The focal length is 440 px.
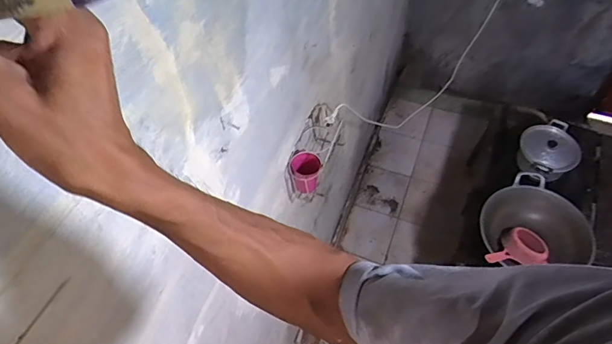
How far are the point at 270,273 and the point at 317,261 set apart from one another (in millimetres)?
47

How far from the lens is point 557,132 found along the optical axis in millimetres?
1686

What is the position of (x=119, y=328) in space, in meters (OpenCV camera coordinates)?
(-0.246, 0.207, 0.579)

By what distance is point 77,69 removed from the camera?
209 millimetres

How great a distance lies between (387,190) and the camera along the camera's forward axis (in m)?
2.621

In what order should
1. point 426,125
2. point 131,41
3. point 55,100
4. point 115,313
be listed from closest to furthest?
point 55,100 < point 131,41 < point 115,313 < point 426,125

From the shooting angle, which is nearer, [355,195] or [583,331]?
[583,331]

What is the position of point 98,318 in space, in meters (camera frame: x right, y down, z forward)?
(-0.250, 0.177, 0.528)

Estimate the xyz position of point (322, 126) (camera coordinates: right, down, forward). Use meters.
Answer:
(0.048, -0.132, 1.271)

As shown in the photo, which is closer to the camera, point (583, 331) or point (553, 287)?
point (583, 331)

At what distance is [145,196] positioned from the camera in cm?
25.2

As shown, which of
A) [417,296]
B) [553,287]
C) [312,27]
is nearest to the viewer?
[553,287]

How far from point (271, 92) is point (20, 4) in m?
0.721

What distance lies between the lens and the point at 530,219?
1582 millimetres

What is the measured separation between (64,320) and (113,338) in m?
0.115

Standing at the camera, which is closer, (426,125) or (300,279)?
(300,279)

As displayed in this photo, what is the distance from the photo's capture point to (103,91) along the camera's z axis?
0.729 ft

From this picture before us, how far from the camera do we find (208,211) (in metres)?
0.284

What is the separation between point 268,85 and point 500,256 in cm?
106.5

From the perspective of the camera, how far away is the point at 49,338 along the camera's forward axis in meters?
0.463

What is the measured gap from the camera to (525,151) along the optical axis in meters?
1.689

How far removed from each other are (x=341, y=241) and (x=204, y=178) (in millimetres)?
1747

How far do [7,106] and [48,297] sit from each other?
321 mm
